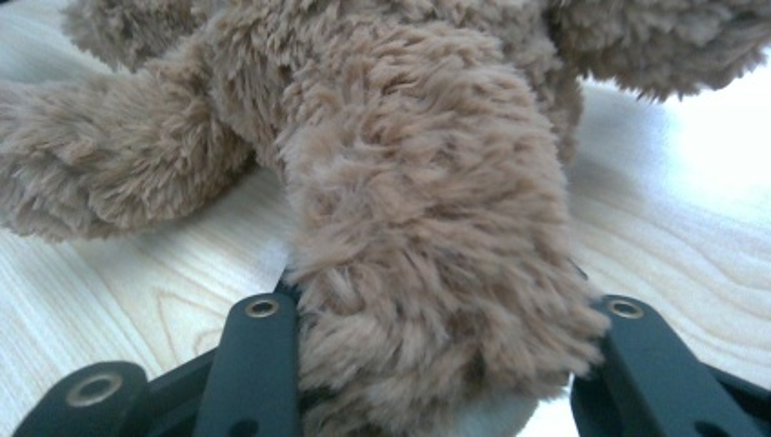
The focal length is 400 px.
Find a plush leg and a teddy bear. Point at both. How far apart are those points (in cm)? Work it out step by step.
Plush leg: at (120, 153), depth: about 12.5 cm
Teddy bear: at (400, 101), depth: about 7.9 cm
Gap across the image: about 8.7 cm
Depth gap = 12.5 - 7.9 = 4.6 cm
Total distance = sqrt(gap across the image^2 + depth gap^2) = sqrt(8.7^2 + 4.6^2) = 9.8 cm
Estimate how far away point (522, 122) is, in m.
0.07
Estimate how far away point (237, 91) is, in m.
0.11
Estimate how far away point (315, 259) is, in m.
0.07
